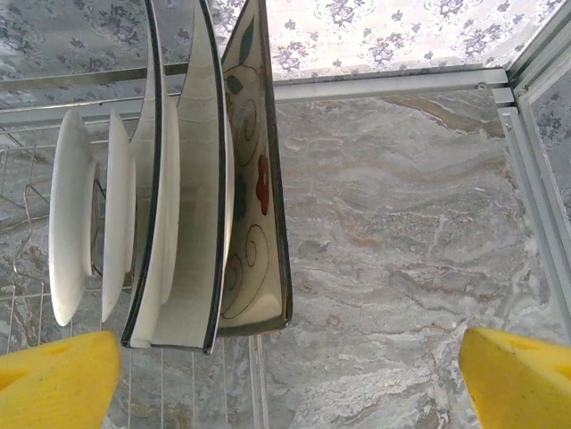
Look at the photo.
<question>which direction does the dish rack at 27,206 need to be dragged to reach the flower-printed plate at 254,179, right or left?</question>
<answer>Right</answer>
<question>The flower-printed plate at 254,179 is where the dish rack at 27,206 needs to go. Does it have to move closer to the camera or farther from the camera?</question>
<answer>Closer</answer>
